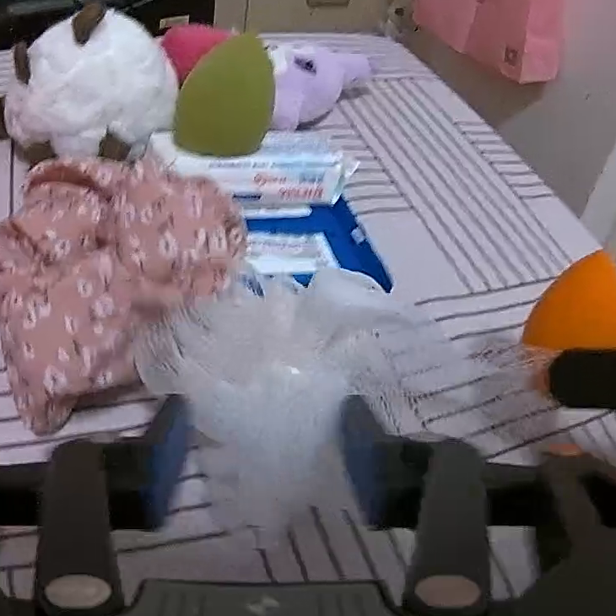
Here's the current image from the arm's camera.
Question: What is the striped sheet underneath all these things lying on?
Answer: A flat surface, like a table or bed

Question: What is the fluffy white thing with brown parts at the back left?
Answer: A plush toy

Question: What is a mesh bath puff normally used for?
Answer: It is used to lather soap and scrub the body while washing.

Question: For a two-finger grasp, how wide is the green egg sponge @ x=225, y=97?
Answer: Somewhere near 4.1 cm.

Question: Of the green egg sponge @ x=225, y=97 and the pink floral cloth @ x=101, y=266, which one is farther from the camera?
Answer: Probably the green egg sponge.

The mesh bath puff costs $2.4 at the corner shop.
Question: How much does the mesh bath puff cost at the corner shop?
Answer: $2.4

